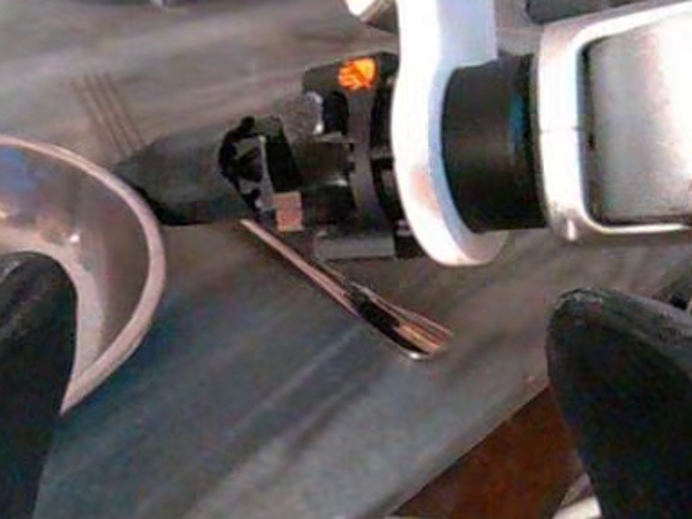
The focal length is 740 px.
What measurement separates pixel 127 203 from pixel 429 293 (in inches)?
4.15

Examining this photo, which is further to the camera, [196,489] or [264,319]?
[264,319]

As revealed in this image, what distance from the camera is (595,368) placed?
94mm

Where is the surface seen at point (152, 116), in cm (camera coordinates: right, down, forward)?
(-9.3, -6.9, 34.4)

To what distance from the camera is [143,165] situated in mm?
244

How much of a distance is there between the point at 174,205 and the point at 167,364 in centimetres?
5.5

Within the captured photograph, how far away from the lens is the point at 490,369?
230 millimetres

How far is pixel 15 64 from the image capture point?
14.82 inches

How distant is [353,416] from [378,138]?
78 millimetres

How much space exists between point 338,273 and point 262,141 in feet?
0.20

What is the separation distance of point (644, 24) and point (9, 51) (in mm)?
343

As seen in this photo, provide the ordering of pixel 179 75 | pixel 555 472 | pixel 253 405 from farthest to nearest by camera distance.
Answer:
pixel 555 472
pixel 179 75
pixel 253 405

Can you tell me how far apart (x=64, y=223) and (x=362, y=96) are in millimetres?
105

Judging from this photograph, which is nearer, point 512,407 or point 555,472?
point 512,407

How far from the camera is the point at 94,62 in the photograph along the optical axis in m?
0.39

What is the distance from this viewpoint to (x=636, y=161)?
6.78 inches

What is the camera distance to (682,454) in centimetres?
7.7

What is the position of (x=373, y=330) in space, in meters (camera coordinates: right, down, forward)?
(0.008, 0.022, 0.233)

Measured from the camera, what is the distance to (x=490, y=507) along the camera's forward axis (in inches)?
22.66

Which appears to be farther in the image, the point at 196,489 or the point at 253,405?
the point at 253,405

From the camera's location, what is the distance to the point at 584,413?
96 mm

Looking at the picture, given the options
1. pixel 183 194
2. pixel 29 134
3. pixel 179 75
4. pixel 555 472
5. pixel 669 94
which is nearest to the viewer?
pixel 669 94

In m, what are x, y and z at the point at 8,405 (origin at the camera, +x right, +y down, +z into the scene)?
(-0.036, 0.016, 0.074)
